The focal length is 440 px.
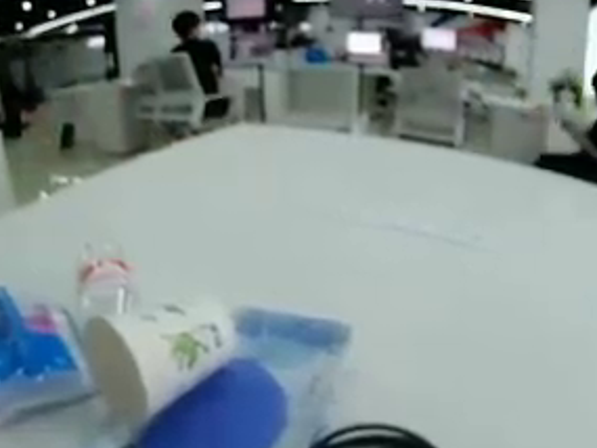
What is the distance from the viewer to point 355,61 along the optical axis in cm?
331.6

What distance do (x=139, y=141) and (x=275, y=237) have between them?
4113mm

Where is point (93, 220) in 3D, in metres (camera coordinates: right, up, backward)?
(-0.299, 0.013, -0.606)

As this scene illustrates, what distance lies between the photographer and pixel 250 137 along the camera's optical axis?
44.88 inches

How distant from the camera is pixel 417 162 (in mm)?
954

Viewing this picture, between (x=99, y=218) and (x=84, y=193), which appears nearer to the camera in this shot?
(x=99, y=218)

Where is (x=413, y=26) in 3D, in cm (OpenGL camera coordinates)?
(160.4, 276.2, -555.7)

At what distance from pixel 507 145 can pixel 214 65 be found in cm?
212.4

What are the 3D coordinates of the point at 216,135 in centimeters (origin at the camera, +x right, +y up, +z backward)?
(-21.5, 24.7, -118.4)

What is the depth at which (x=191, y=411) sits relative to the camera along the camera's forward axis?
258 millimetres

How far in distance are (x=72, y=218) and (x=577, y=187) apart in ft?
3.431

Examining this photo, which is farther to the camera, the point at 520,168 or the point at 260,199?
the point at 520,168

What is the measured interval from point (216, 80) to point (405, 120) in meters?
1.398

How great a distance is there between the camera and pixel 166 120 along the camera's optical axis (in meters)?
3.149

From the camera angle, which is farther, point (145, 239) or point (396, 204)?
point (396, 204)

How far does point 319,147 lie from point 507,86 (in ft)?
17.237

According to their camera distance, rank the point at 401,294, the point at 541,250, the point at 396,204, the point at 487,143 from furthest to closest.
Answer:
the point at 487,143 > the point at 396,204 > the point at 541,250 > the point at 401,294

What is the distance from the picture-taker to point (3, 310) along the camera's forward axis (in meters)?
0.307

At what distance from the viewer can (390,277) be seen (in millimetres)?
461

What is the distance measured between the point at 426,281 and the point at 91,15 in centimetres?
603.0

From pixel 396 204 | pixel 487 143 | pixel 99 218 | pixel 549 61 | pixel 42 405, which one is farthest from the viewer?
pixel 549 61

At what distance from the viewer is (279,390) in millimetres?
279

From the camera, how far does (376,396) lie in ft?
0.966
